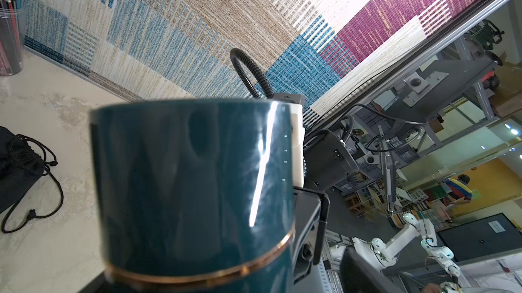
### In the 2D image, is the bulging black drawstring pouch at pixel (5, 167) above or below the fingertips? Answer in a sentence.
In the 2D image, the bulging black drawstring pouch at pixel (5, 167) is above the fingertips.

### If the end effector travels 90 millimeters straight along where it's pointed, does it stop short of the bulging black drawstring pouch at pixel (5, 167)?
yes

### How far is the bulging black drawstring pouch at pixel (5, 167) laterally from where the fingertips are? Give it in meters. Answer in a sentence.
Lining my fingers up with the bulging black drawstring pouch at pixel (5, 167) takes a sideways move of 0.36 meters to the left.

